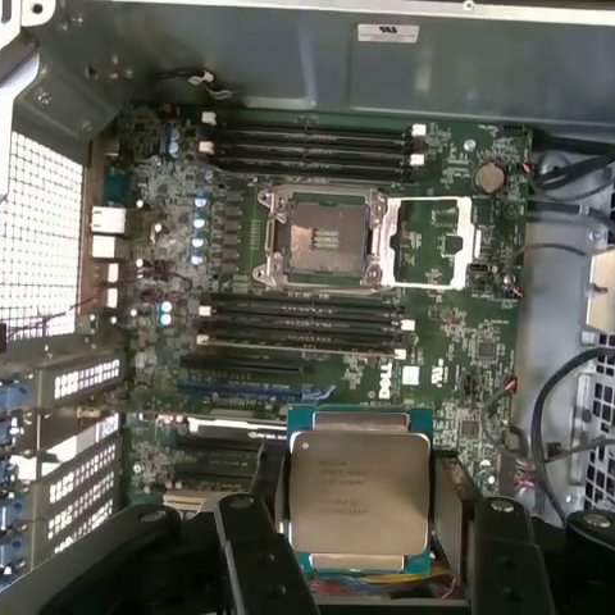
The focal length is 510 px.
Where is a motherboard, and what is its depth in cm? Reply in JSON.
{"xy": [320, 256], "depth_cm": 36.8}
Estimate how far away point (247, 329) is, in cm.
36.8
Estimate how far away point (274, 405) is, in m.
0.37
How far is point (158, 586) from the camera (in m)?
0.10
